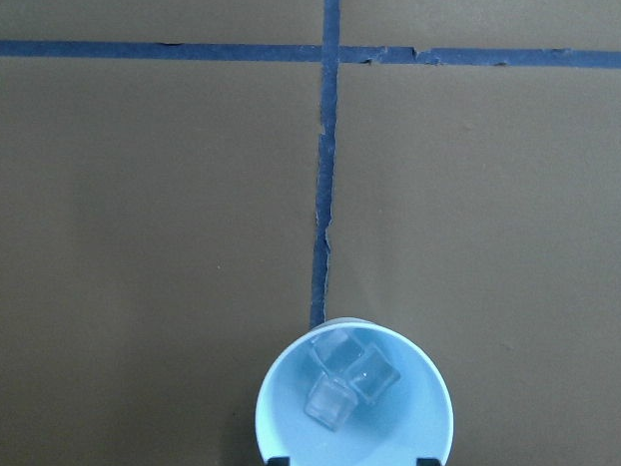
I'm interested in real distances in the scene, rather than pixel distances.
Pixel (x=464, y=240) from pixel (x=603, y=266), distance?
I'd say 7.8 cm.

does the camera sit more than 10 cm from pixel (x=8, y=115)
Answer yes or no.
Yes

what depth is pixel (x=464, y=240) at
26.1 cm from the camera.

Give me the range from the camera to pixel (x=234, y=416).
I'd estimate 26.6 cm.

